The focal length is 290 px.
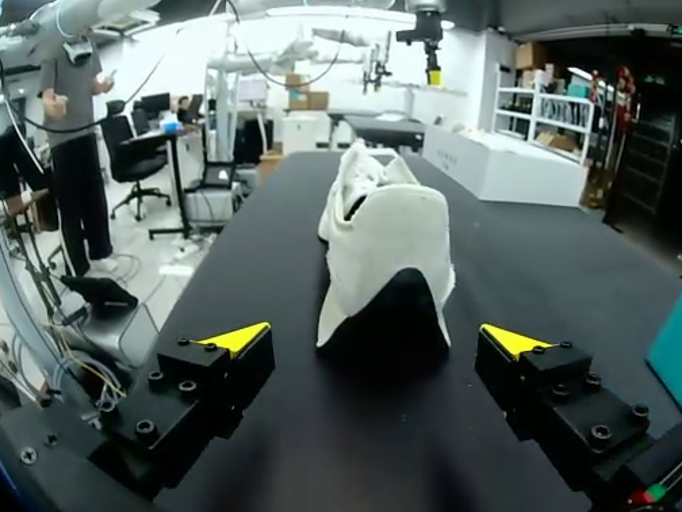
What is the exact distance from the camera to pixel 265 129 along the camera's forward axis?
13.380ft

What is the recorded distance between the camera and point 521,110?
11.407 feet

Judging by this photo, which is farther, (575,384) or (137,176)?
(137,176)

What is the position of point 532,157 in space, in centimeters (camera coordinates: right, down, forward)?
(35.9, -18.1, 43.0)

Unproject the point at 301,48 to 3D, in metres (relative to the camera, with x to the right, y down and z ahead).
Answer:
(-0.249, -1.081, 1.218)

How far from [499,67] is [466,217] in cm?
520.3

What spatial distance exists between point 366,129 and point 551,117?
303.9 cm

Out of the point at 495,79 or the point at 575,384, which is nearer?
the point at 575,384

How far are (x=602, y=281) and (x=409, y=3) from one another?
2.221 ft

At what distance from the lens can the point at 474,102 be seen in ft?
13.456

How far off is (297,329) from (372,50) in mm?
1736

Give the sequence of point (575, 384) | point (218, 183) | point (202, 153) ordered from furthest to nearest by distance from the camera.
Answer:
point (202, 153)
point (218, 183)
point (575, 384)

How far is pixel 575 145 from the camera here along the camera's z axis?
8.142 ft

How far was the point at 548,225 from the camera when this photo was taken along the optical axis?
39.1 centimetres

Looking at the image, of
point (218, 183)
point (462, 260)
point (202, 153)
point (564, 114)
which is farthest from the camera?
point (564, 114)

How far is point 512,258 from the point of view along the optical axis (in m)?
0.302

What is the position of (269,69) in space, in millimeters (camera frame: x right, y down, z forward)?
(-490, -1153, 1502)

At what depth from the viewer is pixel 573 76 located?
2.632 meters

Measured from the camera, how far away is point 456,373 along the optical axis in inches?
6.81

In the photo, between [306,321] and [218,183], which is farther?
[218,183]

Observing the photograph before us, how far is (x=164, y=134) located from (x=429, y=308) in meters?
1.942

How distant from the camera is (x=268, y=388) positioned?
0.166 m

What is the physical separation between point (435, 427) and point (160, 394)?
14.3cm
